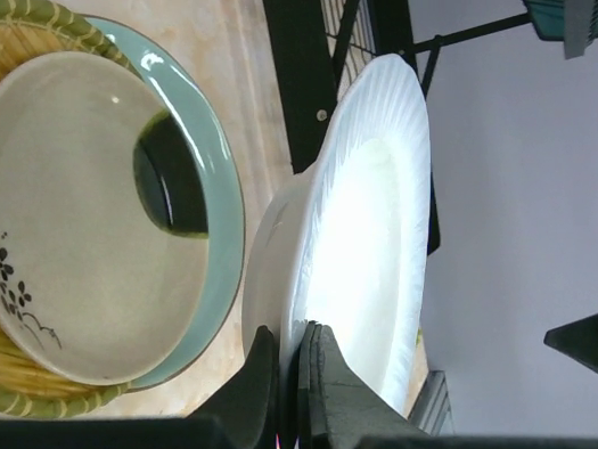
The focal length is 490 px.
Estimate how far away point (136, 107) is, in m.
0.254
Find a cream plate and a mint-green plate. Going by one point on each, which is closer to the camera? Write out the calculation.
Cream plate: pixel (87, 241), depth ≈ 23.3 cm
Mint-green plate: pixel (164, 75), depth ≈ 29.1 cm
Depths: 23.3 < 29.1
Answer: cream plate
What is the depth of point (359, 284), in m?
0.235
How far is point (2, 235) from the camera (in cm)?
19.0
